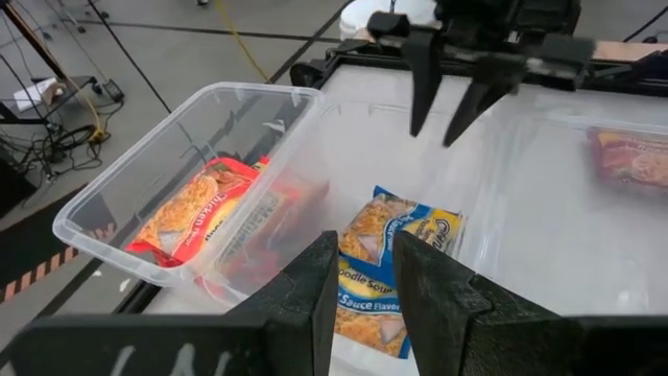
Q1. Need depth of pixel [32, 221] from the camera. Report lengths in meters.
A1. Looks like 1.74 m.

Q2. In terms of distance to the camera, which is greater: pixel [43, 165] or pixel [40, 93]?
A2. I'd go with pixel [40, 93].

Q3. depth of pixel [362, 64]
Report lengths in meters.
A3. Estimated at 0.71 m.

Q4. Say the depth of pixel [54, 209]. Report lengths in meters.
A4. Approximately 1.78 m.

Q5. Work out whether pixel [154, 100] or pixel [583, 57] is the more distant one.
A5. My answer is pixel [154, 100].

